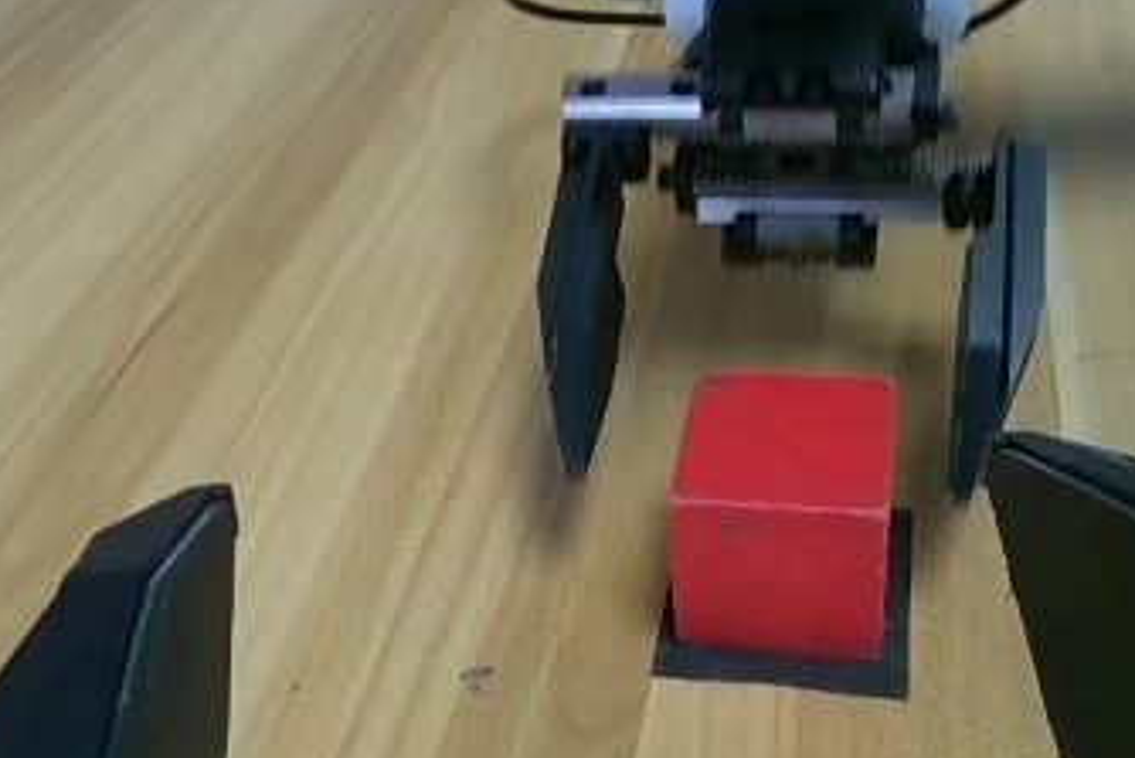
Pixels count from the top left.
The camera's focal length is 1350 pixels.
the red block, width
I need it in millimetres. Digits only.
=> 39
Give me the longest visible dimension of the red block. I need it in millimetres. Digits only.
=> 55
How far off is the red block from whoever took this picture? I need it in millimetres. Digits only.
=> 242
